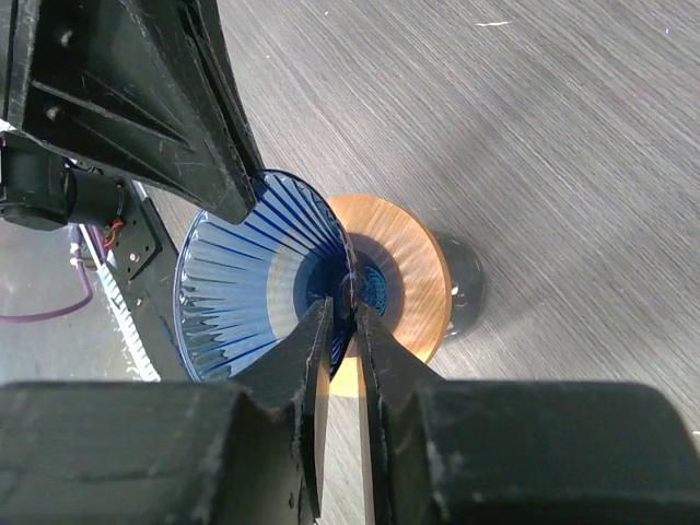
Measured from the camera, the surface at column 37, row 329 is 61 cm away.
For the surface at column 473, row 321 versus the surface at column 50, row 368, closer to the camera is the surface at column 473, row 321.
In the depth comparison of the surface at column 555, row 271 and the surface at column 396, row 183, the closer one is the surface at column 555, row 271.
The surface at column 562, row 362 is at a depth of 29 cm.
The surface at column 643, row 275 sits 27 cm from the camera.
